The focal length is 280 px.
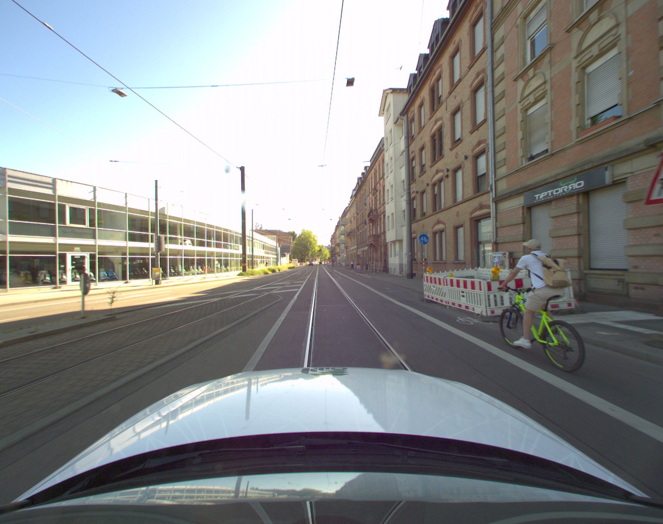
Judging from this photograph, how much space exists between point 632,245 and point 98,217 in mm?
30122

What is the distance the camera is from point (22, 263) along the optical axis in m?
22.1

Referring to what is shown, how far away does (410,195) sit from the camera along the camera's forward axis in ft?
80.2

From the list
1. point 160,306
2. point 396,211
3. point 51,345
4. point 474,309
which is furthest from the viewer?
point 396,211

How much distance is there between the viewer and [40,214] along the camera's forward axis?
21639 millimetres

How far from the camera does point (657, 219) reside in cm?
674

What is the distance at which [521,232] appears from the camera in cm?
1126

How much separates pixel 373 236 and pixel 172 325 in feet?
107

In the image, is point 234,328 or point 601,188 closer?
point 234,328

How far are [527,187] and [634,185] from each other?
348 cm

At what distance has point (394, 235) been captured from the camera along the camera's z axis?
27.5 m

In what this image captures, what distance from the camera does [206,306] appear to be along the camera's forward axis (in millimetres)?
9205

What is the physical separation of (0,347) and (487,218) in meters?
16.8

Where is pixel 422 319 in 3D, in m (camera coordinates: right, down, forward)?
(2.31, 1.45, 7.28)

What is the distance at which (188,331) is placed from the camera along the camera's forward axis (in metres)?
5.95

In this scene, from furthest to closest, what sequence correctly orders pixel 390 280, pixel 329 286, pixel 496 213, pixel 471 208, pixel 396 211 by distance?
1. pixel 396 211
2. pixel 390 280
3. pixel 329 286
4. pixel 471 208
5. pixel 496 213

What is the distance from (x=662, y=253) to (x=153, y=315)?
502 inches

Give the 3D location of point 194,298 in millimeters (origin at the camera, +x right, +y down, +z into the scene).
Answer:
(-5974, 1556, 12059)

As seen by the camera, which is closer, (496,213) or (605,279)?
(605,279)

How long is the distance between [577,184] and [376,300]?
7086 millimetres

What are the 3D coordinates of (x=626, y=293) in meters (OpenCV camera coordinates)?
(7.77, 0.82, 7.78)

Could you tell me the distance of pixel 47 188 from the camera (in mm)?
17312

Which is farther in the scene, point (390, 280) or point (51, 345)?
point (390, 280)
